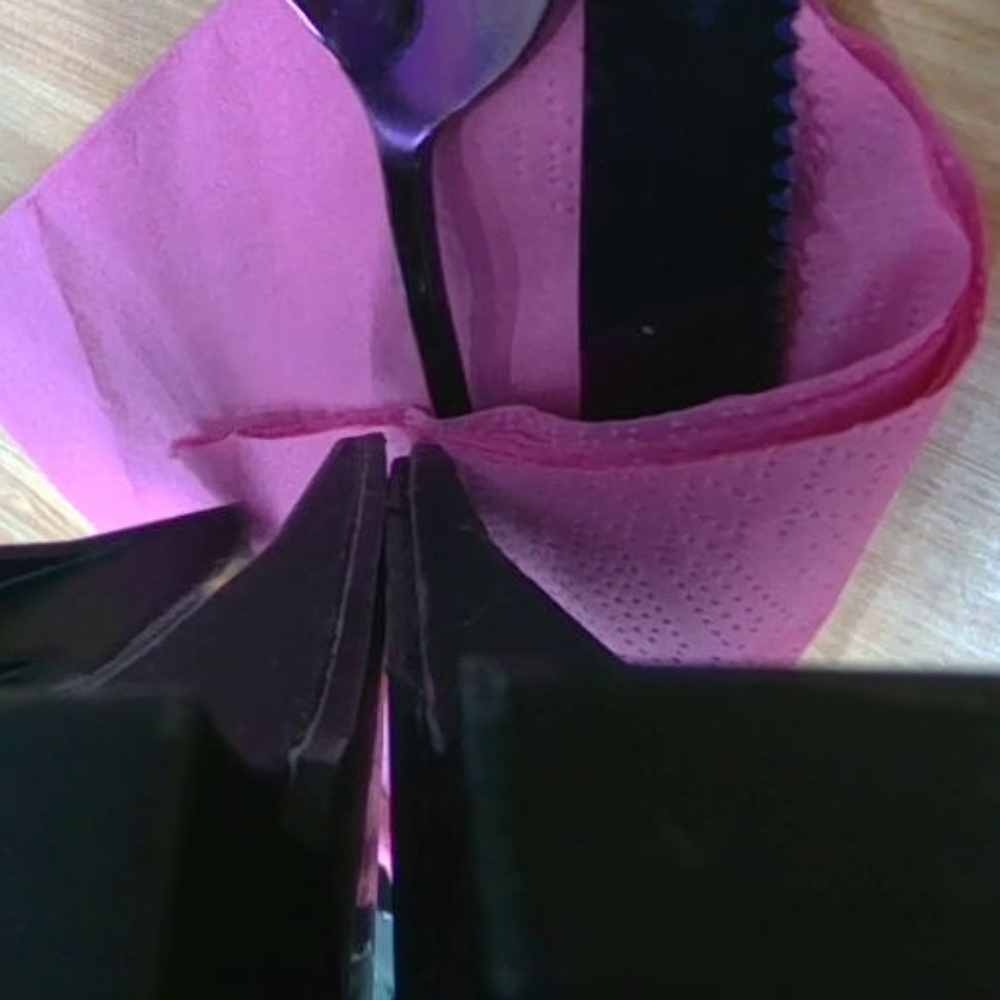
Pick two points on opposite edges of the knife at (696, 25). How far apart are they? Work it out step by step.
Actual size ≈ 1.6 cm
Edges: (587, 23), (791, 27)
Size in the image = sqrt((791 - 587)^2 + (27 - 23)^2) = 204 px
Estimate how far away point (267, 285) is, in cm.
15.7
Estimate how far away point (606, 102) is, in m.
0.103
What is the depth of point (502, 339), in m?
0.131
